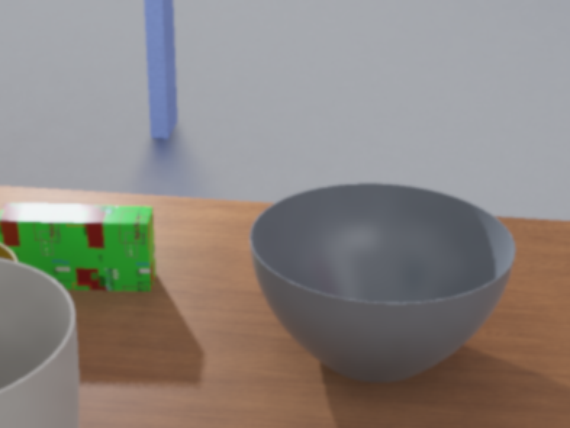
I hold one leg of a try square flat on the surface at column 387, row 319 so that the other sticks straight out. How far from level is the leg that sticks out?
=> 8 degrees
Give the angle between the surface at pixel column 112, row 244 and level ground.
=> 90 degrees
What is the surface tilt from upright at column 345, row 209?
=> 12 degrees
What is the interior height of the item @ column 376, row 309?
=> 10.6 centimetres
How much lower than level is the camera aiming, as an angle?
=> 26 degrees
